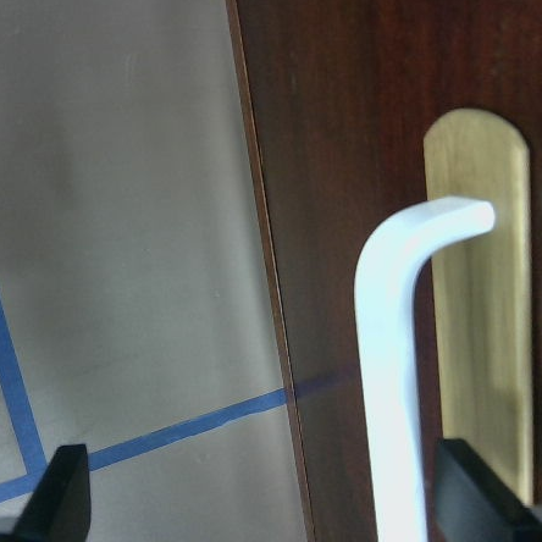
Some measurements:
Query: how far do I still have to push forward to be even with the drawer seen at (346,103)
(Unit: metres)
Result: about 0.039 m
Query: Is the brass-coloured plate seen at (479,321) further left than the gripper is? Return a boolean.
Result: false
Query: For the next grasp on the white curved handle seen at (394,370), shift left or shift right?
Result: right
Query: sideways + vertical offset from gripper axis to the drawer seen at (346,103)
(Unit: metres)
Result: right: 0.031 m; up: 0.103 m
